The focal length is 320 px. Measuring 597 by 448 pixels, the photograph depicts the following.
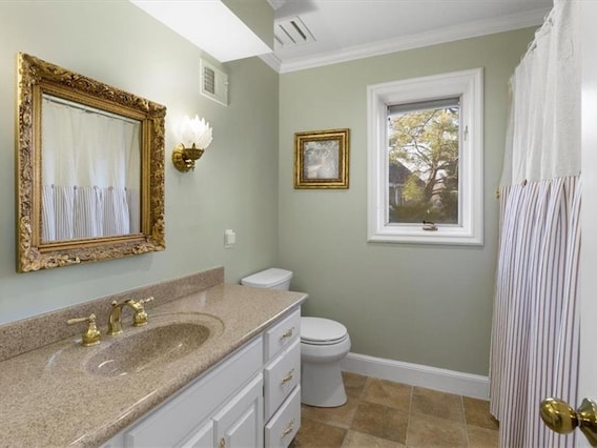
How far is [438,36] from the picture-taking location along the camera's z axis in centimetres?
213

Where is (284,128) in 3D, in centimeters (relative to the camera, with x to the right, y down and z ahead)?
(-11, -77, 261)

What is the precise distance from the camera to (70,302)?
1.16m

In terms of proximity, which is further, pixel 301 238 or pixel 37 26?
pixel 301 238

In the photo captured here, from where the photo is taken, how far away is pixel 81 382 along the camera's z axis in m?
0.84

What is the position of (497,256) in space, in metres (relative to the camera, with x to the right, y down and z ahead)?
(1.26, 0.20, 2.02)

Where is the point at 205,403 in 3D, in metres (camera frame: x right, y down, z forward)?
(-0.29, 0.56, 1.00)

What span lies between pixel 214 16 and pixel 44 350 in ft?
4.80

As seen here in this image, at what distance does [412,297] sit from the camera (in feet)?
7.48

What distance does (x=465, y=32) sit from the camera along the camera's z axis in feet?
6.78

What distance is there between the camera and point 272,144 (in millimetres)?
2527

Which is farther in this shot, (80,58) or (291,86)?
(291,86)

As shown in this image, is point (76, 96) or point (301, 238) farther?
point (301, 238)

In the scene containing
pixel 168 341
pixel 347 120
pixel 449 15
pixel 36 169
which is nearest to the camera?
pixel 36 169

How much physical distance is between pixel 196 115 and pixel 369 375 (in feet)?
7.04

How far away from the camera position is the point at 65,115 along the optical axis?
1.15m

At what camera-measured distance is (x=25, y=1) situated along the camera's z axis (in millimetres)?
1017

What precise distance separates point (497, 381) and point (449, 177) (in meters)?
1.33

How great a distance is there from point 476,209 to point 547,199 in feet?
2.91

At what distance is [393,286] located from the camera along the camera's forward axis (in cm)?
233

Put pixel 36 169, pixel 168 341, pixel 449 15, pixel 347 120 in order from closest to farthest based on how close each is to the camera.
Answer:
1. pixel 36 169
2. pixel 168 341
3. pixel 449 15
4. pixel 347 120

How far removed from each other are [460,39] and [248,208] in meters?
1.79

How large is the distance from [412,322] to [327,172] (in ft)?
4.15
